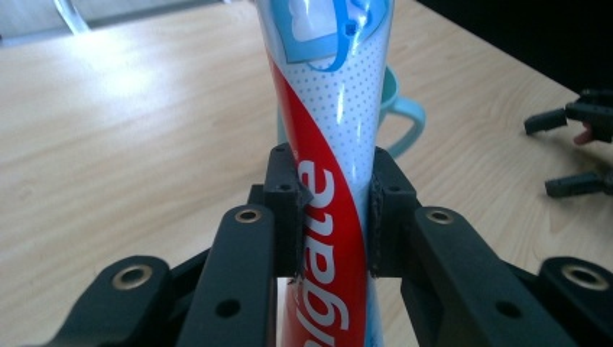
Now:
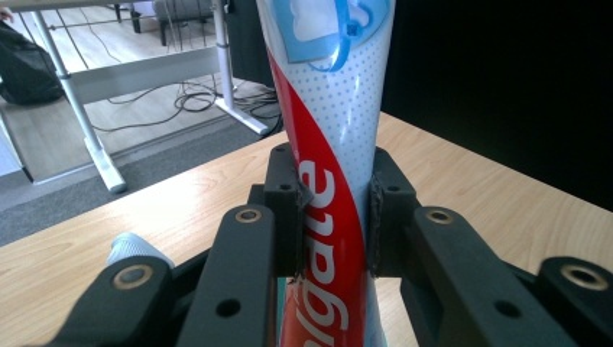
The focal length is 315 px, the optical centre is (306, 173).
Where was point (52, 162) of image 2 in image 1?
[19, 21]
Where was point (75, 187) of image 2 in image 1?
hidden
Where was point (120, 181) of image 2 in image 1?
hidden
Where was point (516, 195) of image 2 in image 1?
[493, 64]
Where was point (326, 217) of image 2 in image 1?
moved
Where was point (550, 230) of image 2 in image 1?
[512, 90]
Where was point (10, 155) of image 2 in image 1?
out of view
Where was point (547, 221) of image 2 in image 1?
[512, 84]
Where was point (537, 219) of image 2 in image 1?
[505, 81]
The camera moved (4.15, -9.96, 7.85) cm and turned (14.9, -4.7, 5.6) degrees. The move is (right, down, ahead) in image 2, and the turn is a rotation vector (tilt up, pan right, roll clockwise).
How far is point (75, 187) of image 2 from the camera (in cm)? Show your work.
Same point in image 1: hidden, so can't triangulate
Depth by eye ~ 130.0 cm
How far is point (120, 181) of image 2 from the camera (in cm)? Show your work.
Same point in image 1: hidden, so can't triangulate
Depth by eye ~ 126.8 cm
